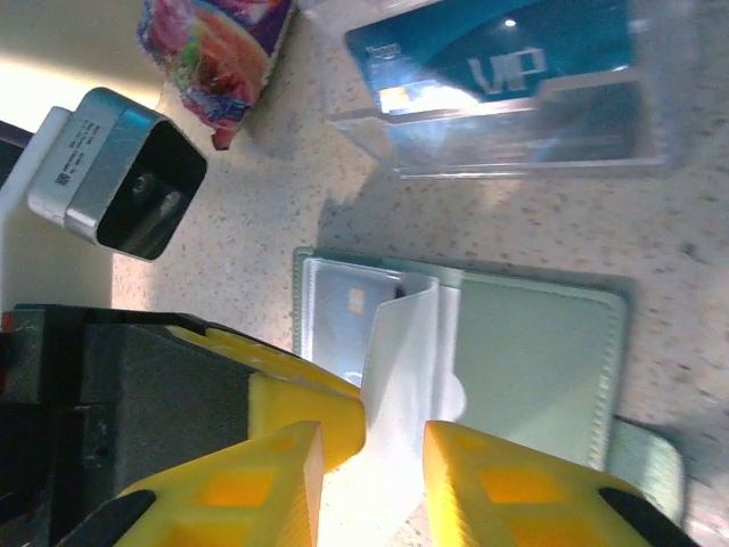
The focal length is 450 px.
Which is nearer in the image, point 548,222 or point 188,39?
point 548,222

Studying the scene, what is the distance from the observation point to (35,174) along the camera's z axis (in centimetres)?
12.5

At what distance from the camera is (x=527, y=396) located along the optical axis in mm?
164

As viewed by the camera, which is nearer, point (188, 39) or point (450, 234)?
point (450, 234)

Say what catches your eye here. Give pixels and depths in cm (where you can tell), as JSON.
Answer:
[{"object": "clear plastic sleeve", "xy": [399, 365]}, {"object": "blue card", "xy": [501, 57], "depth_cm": 12.5}, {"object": "pale card", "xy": [345, 305], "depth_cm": 20.7}]

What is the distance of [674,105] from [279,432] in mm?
129

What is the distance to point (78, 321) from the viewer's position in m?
0.116

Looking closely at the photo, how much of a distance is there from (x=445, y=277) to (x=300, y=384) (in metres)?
0.089

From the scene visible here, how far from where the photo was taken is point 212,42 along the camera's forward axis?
8.76 inches

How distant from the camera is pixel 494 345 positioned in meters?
0.171

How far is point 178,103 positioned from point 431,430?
33.0cm

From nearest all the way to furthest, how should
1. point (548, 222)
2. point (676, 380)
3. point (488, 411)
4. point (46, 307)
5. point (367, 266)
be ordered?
point (46, 307) → point (676, 380) → point (548, 222) → point (488, 411) → point (367, 266)

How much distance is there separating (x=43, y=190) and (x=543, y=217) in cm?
15.5

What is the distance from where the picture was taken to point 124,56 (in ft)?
1.061

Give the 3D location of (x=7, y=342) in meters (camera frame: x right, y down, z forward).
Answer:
(-0.086, 0.015, 0.106)

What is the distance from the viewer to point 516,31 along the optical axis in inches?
4.60

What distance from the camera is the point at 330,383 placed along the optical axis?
14.9 cm

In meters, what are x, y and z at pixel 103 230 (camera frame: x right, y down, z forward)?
(-0.076, -0.014, 0.128)
